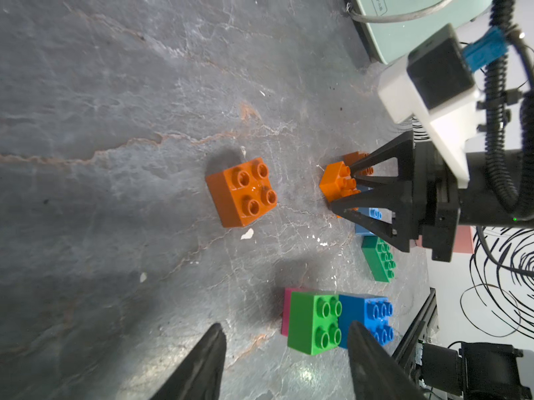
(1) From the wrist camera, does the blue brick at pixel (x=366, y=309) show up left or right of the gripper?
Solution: From what I can see, right.
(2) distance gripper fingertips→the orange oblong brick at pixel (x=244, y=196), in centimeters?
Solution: About 6.7cm straight-line.
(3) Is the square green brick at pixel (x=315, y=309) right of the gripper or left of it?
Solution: Right, judging by the image.
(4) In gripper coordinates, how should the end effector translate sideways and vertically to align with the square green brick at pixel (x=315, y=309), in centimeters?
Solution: Shift 1.9cm to the right and 2.9cm down.
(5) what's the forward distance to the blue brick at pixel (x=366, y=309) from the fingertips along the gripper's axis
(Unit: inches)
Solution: That'd be 1.6in.
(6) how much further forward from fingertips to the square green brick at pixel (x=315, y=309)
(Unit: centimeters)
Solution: Looks like 3.3cm.
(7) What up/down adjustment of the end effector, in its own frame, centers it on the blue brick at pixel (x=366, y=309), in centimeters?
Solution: Move the gripper 3.9cm down.
